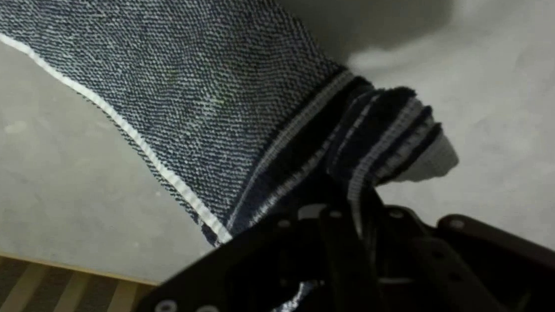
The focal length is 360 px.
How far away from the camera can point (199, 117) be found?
173 mm

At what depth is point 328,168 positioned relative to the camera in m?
0.155

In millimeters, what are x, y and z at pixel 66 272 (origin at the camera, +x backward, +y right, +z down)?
(-446, -257, 142)

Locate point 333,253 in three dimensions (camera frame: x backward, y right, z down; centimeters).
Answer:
(-9.8, 1.5, 2.6)

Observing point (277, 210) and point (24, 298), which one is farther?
point (24, 298)

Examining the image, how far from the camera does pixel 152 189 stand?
0.358m

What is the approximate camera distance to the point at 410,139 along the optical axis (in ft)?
0.478

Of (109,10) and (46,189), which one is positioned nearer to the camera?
(109,10)

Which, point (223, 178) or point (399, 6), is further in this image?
point (399, 6)

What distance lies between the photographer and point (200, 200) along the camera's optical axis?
0.175 meters

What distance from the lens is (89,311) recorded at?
41.8 cm

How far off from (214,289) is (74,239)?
1.219 ft

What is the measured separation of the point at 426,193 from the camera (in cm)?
32.7

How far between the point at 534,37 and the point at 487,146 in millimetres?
88

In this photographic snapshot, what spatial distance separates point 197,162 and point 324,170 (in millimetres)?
60

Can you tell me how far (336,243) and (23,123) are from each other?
13.76 inches

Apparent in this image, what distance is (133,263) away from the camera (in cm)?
40.2

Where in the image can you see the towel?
(176, 92)
